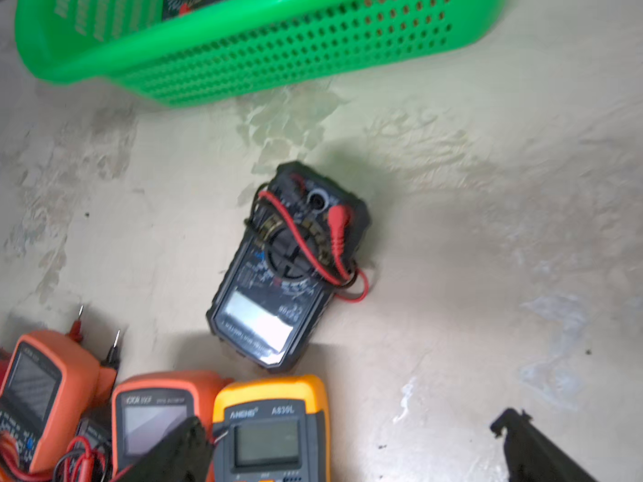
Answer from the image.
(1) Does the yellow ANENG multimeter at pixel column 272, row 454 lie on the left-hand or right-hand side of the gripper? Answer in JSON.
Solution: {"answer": "left"}
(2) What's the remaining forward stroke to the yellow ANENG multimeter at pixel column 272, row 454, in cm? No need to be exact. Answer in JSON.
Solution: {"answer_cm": 5}
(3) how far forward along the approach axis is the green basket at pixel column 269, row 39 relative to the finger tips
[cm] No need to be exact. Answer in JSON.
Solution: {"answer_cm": 17}
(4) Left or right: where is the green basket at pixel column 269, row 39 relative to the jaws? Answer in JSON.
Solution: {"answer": "left"}
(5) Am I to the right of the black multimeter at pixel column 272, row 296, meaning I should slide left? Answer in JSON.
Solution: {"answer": true}
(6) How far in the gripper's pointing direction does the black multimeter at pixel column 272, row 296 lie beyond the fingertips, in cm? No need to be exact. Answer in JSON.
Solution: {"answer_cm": 10}
